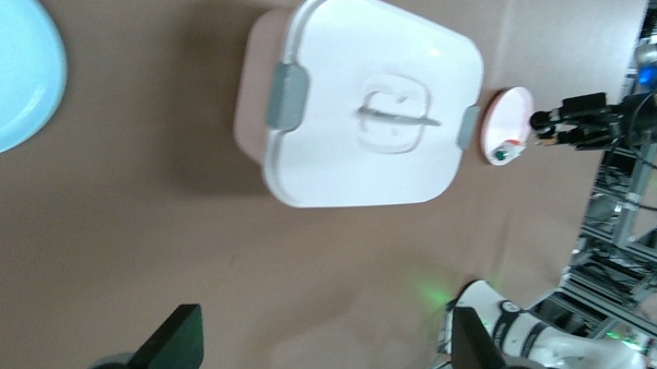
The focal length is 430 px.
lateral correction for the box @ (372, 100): right
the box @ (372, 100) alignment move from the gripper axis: right: 3 centimetres / up: 11 centimetres
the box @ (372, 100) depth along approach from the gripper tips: 34 centimetres
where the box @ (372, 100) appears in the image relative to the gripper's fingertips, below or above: above
